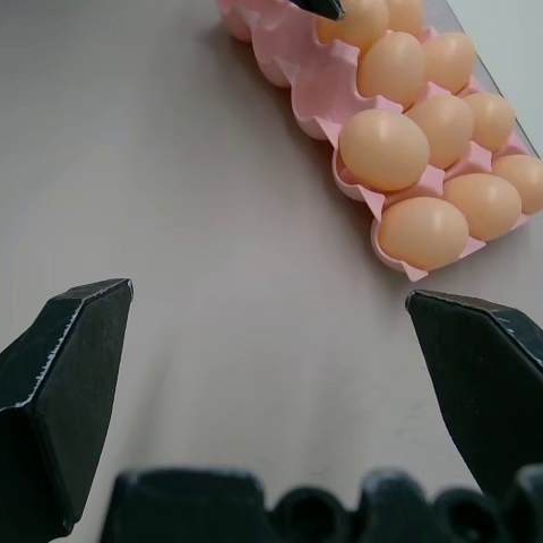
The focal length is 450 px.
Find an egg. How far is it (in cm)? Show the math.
Location: (382, 146)
Endpoints: (339, 150), (428, 150)
Size in the image = 428 - 339 = 89 px
Real size ≈ 4.4 cm
Depth = focal length * real size / size in the image = 450 * 4.4 / 89 = 22.2 cm
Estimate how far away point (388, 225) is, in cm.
22.8
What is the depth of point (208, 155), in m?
0.251
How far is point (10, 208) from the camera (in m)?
0.212
